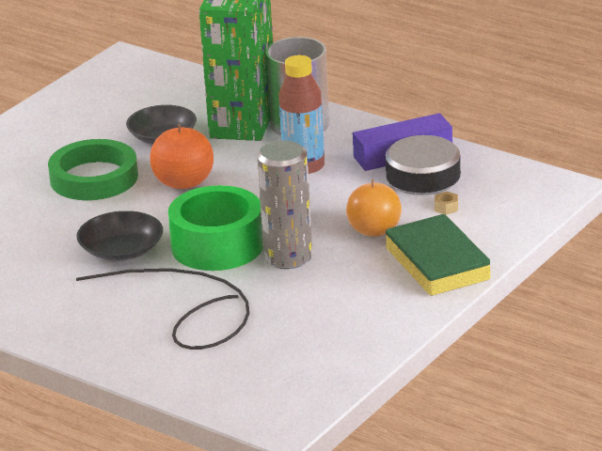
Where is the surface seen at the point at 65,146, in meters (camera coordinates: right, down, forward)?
(-0.275, -0.093, 2.887)

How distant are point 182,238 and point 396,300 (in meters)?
0.245

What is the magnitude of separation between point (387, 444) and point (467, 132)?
0.941 m

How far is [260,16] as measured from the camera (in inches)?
113.25

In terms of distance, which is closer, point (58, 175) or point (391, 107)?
point (58, 175)

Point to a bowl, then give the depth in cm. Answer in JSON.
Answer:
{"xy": [119, 235], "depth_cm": 274.5}

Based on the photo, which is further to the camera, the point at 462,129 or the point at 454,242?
the point at 462,129

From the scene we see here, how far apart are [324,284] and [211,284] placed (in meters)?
0.122

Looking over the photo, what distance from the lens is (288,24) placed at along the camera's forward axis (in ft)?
15.613

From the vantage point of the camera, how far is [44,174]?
2.881 meters

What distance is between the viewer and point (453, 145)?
282.0 cm

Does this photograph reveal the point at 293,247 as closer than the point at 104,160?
Yes

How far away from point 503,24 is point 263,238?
2124 millimetres

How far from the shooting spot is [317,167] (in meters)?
2.853

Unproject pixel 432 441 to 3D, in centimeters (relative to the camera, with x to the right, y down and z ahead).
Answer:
(18.9, 31.1, 356.9)

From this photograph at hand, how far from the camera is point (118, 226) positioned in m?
2.752

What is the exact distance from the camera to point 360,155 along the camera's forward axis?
2852 mm

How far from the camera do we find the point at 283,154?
8.587ft
